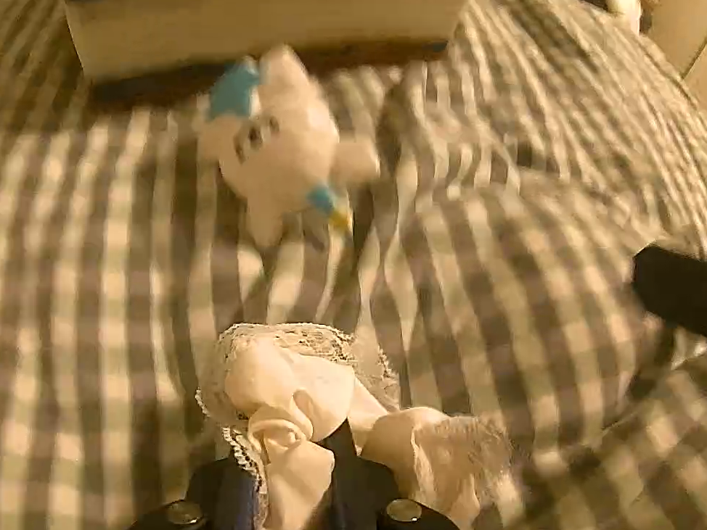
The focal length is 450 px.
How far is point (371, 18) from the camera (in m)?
0.196
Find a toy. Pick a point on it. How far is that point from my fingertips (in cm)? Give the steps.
Where the fingertips would meet: pixel (287, 431), depth ≈ 13.1 cm
Toy: pixel (279, 150), depth ≈ 14.1 cm
Forward = object depth - fingertip depth = 14.1 - 13.1 = 1.0 cm
Right of the fingertips ≈ -0.3 cm
Down from the fingertips ≈ -8.9 cm
Total distance = √(forward² + right² + down²) = √(1.0² + (-0.3)² + (-8.9)²) = 9.0 cm
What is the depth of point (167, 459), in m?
0.134
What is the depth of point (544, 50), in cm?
33.2
